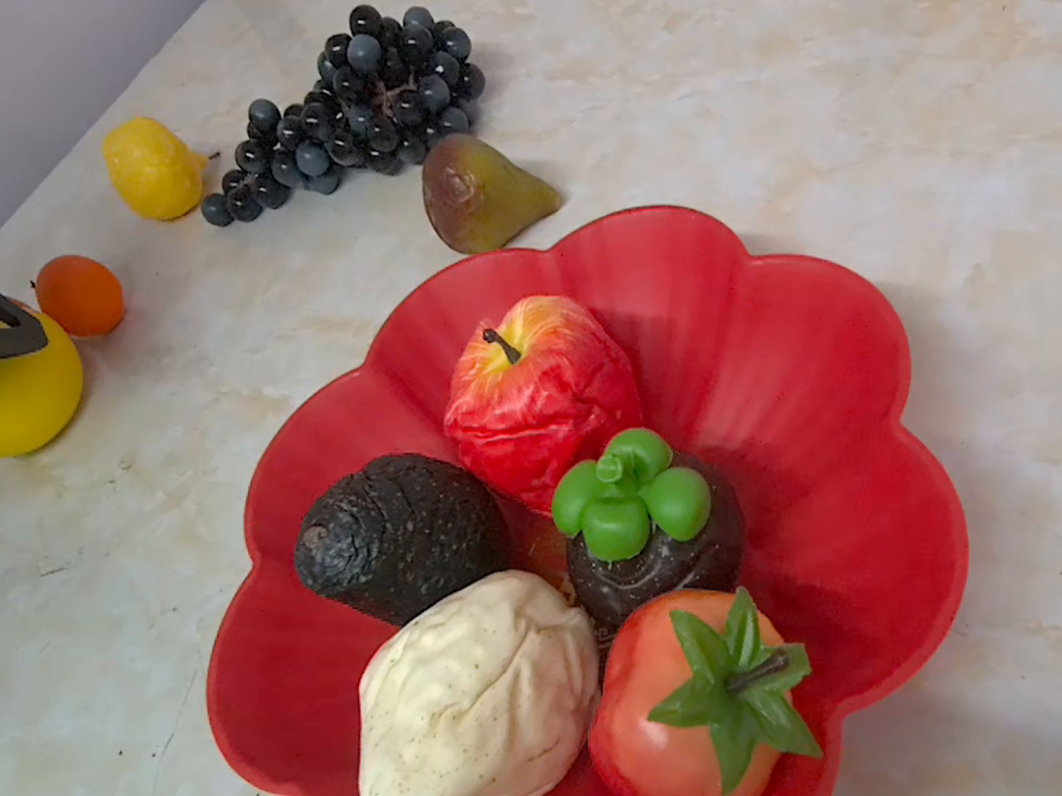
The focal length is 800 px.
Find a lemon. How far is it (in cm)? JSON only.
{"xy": [150, 167], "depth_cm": 49.1}
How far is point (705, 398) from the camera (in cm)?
31.9
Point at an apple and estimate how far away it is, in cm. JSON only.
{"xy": [541, 384], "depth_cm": 26.9}
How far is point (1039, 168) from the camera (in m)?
0.345
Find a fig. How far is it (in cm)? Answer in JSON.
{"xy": [480, 192], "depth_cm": 38.8}
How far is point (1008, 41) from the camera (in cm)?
38.8
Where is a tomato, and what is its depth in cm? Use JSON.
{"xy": [696, 710], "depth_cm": 19.8}
